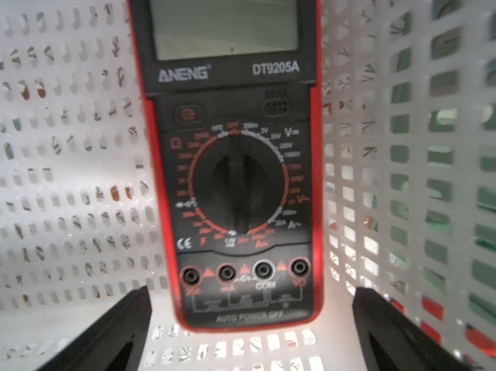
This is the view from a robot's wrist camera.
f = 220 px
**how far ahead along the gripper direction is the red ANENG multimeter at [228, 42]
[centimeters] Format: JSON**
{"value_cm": 4.6}

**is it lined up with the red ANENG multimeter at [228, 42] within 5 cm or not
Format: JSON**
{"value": false}

